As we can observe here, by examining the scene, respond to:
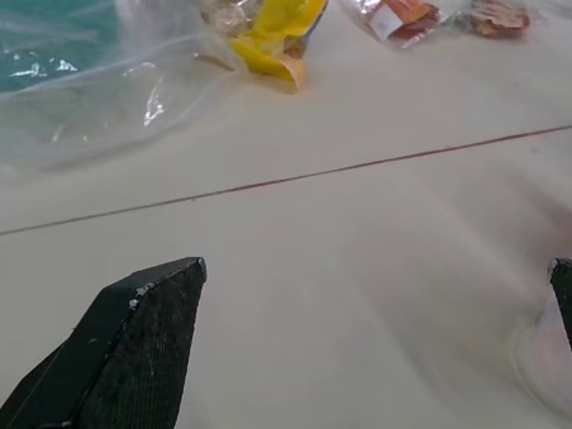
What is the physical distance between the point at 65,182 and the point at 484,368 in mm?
236

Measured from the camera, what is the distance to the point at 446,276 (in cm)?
24.9

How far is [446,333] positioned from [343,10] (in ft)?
1.451

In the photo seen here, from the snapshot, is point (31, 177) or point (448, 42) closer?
point (31, 177)

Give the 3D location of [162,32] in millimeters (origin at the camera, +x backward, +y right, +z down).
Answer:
(-384, -91, -135)

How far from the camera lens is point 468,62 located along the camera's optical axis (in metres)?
0.484

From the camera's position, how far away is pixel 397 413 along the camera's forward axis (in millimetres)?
188

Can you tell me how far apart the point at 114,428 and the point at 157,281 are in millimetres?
24

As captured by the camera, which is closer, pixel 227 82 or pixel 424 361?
pixel 424 361

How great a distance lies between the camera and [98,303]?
7.5 centimetres

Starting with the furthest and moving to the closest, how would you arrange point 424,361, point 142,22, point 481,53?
point 481,53 > point 142,22 > point 424,361

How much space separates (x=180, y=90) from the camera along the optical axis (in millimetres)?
372

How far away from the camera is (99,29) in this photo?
35.1 centimetres

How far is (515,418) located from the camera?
0.617ft

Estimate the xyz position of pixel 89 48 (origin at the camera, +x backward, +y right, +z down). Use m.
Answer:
(-0.341, -0.128, -0.108)

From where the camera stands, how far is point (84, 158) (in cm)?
30.1

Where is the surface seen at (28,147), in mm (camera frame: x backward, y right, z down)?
(-300, -147, -38)

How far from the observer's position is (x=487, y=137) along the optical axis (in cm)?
36.9

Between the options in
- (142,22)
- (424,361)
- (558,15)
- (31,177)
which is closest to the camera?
(424,361)

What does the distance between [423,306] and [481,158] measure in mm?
158

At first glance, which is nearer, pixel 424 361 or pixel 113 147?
pixel 424 361

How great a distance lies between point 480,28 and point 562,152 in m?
0.243

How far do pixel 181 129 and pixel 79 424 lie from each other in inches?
11.57
